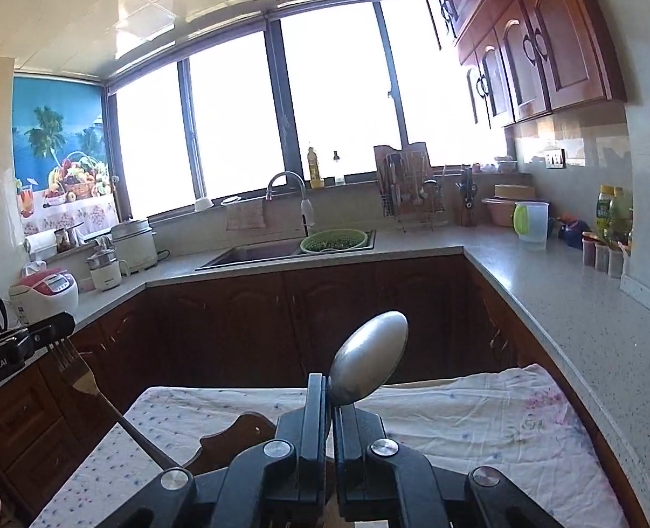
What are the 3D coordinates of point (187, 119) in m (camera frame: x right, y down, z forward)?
(-0.915, -0.994, 1.962)

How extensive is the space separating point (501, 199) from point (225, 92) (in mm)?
1756

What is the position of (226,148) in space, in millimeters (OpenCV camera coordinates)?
(-630, -756, 2001)

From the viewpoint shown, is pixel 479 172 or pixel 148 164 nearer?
pixel 479 172

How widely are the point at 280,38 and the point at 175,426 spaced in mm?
2126

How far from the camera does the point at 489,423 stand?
391mm

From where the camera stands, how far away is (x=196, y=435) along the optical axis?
0.461m

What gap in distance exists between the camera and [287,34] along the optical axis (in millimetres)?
1738

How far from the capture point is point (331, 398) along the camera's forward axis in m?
0.102

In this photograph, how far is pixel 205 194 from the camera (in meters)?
2.094

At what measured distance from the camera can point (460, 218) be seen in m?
1.529

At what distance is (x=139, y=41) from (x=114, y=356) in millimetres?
2000

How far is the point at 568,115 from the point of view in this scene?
3.018 ft

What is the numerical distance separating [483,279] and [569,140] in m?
0.813

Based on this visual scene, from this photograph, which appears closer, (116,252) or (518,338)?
(518,338)

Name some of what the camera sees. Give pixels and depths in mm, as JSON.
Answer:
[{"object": "brown wooden board", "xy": [236, 433], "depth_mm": 246}, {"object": "metal fork", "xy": [75, 367], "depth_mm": 187}, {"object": "steel spoon", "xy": [370, 355], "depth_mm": 102}, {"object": "white dotted cloth", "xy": [478, 413], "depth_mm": 414}]

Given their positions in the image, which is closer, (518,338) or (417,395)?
(417,395)

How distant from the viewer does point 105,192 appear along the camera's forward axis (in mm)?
1988
